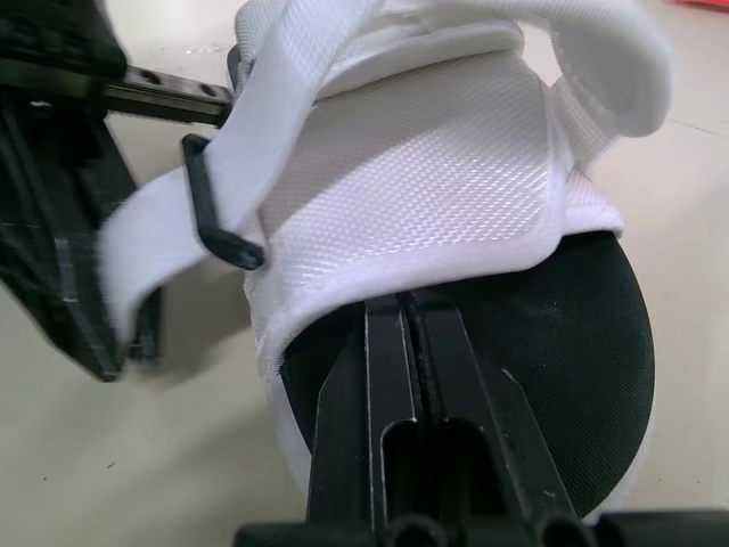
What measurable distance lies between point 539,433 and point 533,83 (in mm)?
88

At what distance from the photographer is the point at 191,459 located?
0.11m

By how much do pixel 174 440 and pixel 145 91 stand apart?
10.2cm

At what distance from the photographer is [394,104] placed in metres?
0.11

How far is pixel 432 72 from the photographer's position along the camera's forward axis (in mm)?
112

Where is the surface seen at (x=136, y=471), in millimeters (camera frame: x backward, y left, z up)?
(-110, 57, -49)

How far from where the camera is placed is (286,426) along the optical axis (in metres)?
0.09

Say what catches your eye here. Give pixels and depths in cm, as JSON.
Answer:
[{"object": "black insole", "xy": [570, 376], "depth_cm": 9.3}]

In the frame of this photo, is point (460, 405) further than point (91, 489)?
No

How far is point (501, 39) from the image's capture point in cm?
10.9

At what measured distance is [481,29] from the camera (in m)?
0.11

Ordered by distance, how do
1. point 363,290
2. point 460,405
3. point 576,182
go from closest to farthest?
point 460,405 → point 363,290 → point 576,182

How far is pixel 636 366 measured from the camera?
9.8 centimetres

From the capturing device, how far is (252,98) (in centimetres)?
8.7

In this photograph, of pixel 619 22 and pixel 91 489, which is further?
pixel 91 489

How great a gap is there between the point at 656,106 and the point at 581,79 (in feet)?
0.06

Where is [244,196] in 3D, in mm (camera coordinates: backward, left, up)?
(-85, 23, 15)
